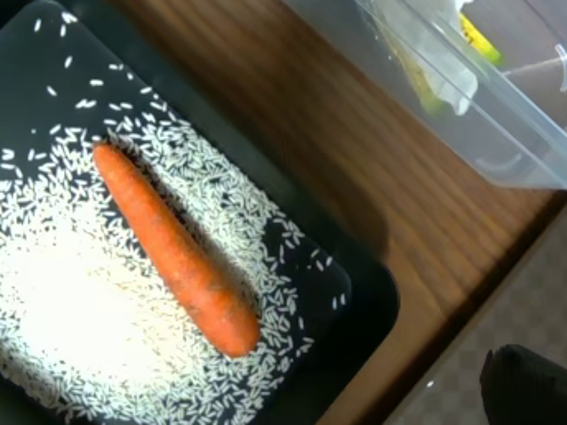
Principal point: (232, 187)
- position of the carrot wrt camera, x right, y down, z forward, units inches?
= (-0.6, 2.0, 10.9)
